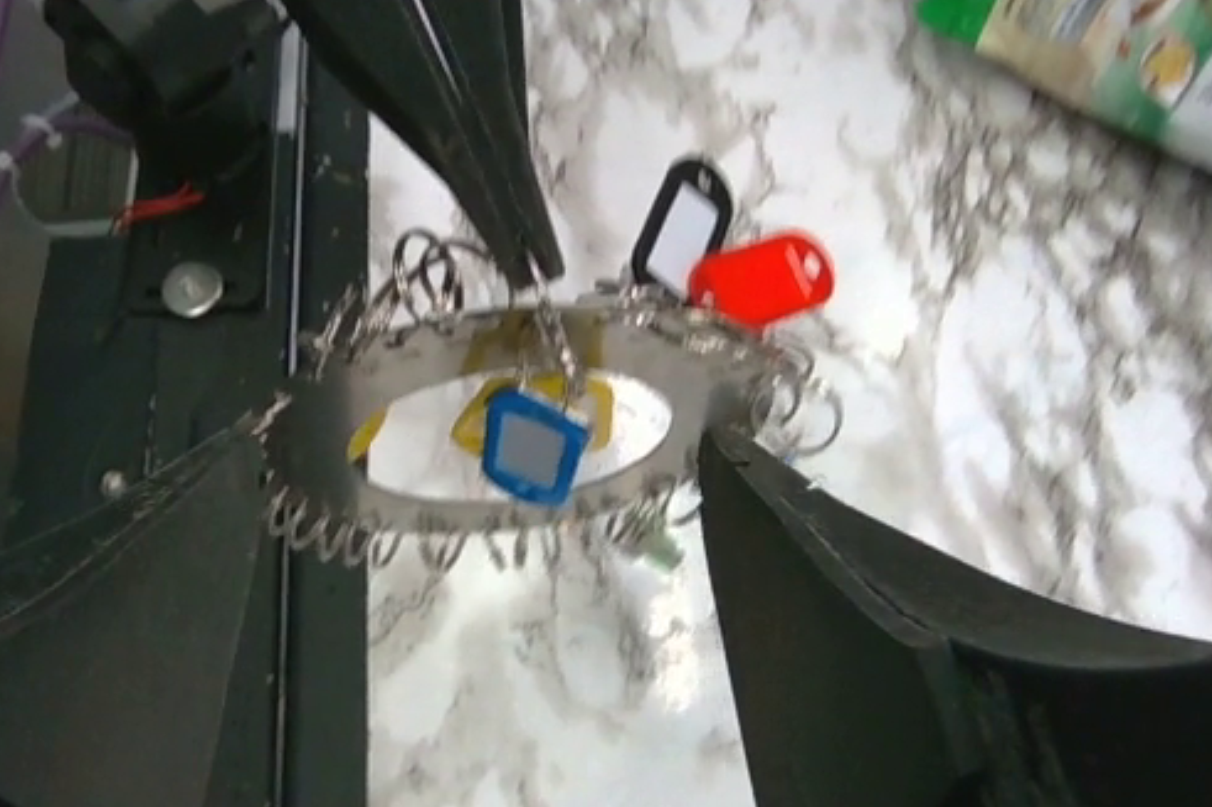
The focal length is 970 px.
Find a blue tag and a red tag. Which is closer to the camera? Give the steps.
Blue tag: at (534, 447), depth ≈ 21.5 cm
Red tag: at (759, 282), depth ≈ 24.5 cm
Comparison: 21.5 < 24.5
Closer to the camera: blue tag
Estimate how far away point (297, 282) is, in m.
0.489
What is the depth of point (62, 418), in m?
0.453
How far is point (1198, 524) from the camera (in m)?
0.421
